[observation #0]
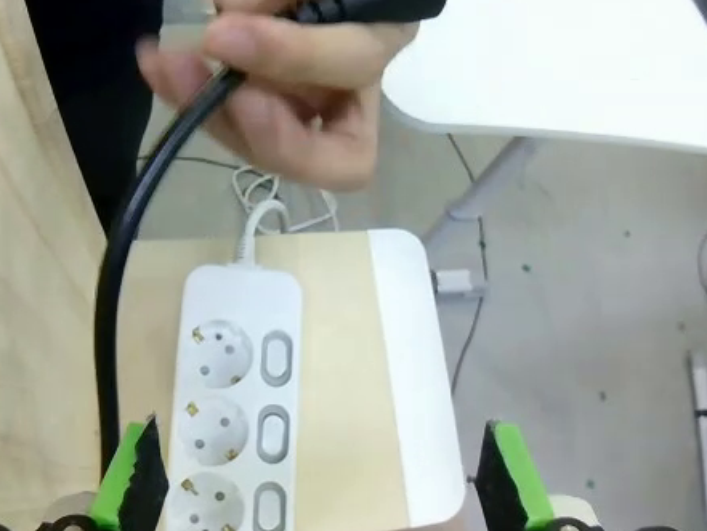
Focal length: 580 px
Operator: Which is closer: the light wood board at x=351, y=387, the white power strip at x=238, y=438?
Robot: Looks like the white power strip.
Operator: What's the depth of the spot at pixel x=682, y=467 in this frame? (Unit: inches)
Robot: 57.7 inches, roughly.
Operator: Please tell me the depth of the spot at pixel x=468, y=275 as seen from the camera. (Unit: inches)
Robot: Maybe 58.0 inches.
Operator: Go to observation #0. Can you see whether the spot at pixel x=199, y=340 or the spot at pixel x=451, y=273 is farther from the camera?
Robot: My answer is the spot at pixel x=451, y=273.
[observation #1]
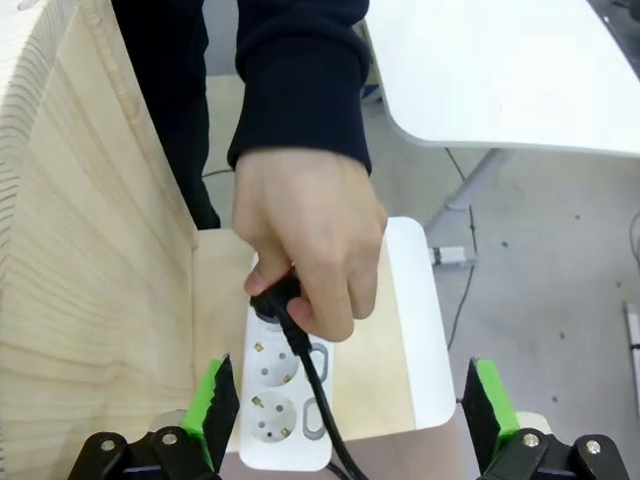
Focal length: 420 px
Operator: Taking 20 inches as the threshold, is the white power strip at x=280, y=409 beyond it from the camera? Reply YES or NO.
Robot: NO
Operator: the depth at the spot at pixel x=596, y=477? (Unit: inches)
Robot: Roughly 2.6 inches.
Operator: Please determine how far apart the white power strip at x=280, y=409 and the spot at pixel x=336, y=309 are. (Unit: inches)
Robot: Approximately 5.0 inches.
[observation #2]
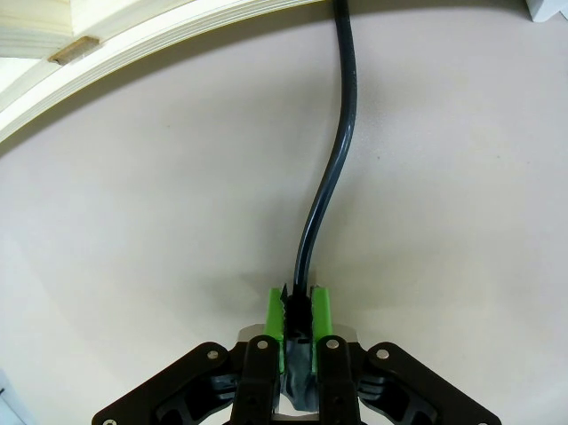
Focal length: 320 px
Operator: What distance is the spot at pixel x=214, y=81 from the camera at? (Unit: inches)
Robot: Around 5.7 inches.
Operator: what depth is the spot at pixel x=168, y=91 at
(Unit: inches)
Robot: It's 5.9 inches away.
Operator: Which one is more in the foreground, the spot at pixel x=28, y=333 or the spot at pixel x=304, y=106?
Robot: the spot at pixel x=304, y=106
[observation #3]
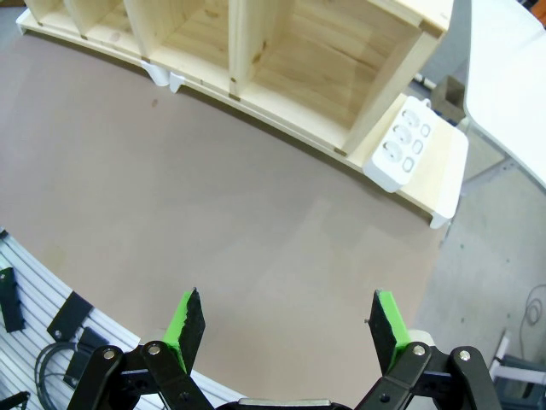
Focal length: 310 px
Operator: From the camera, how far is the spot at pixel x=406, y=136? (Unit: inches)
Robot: Its depth is about 18.1 inches.
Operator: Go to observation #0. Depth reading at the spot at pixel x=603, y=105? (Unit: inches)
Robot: Maybe 23.5 inches.
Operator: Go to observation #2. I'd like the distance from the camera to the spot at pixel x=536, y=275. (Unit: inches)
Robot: 5.6 inches, roughly.
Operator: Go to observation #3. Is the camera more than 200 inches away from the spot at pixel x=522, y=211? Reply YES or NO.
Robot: NO
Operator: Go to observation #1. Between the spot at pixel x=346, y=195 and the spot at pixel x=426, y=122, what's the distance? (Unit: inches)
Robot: About 14.2 inches.
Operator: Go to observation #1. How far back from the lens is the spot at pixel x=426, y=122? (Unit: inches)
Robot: The camera is 20.6 inches from the spot at pixel x=426, y=122.
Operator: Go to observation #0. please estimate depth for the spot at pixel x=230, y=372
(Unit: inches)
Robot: 11.9 inches from the camera.
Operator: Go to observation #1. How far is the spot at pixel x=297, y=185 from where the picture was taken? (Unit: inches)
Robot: Roughly 8.0 inches.
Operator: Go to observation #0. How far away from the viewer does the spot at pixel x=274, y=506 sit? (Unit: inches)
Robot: Maybe 11.2 inches.
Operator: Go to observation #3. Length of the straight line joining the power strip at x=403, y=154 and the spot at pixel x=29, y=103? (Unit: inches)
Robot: The distance is about 29.7 inches.
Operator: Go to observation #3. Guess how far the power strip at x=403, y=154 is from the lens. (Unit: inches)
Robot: 17.7 inches.
